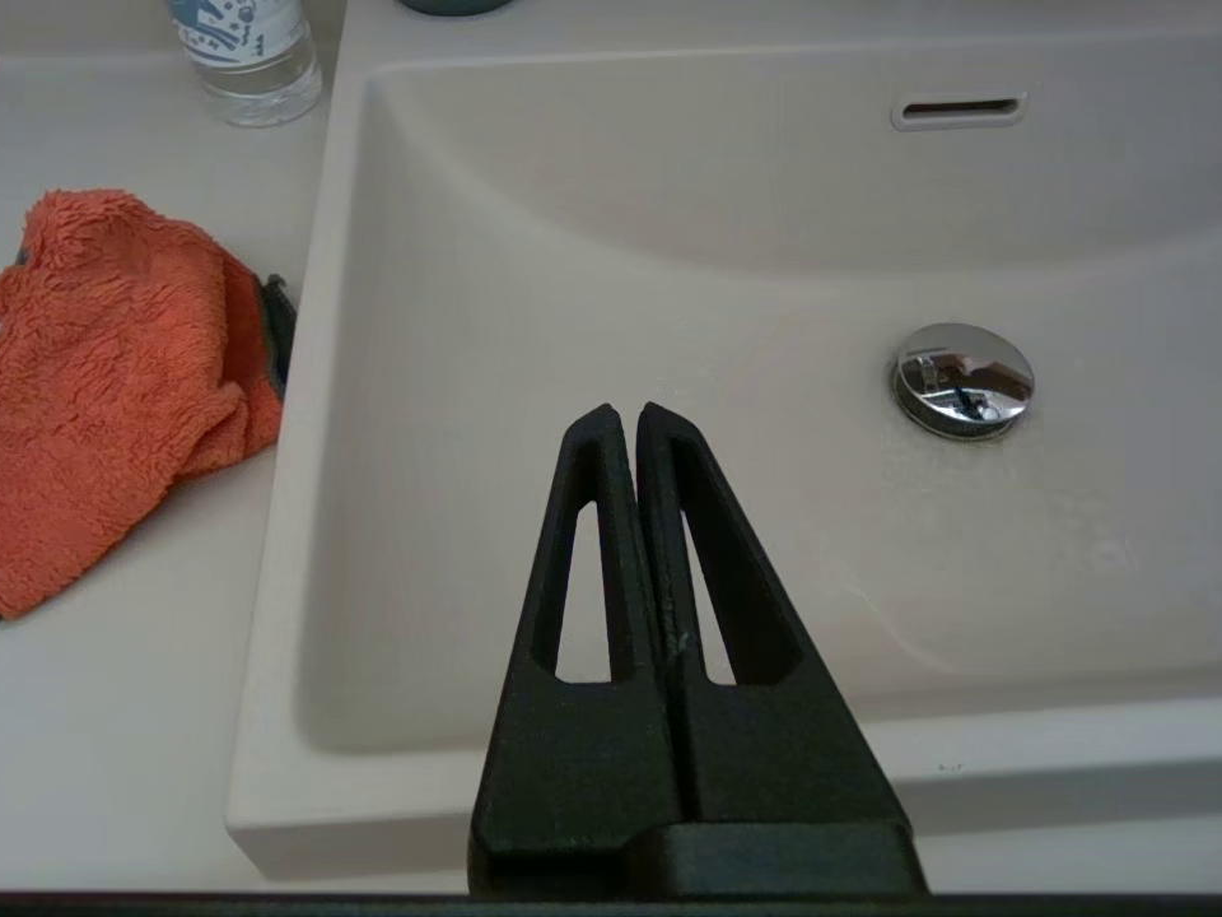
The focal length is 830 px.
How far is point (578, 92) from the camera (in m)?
0.405
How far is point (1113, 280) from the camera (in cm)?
45.3
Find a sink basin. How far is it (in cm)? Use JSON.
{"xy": [653, 214], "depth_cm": 44.7}
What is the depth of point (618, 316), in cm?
44.6
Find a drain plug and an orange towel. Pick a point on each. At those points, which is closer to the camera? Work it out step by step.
Drain plug: pixel (959, 377), depth ≈ 41.8 cm
Orange towel: pixel (122, 403), depth ≈ 29.4 cm
Comparison: 29.4 < 41.8
Closer: orange towel
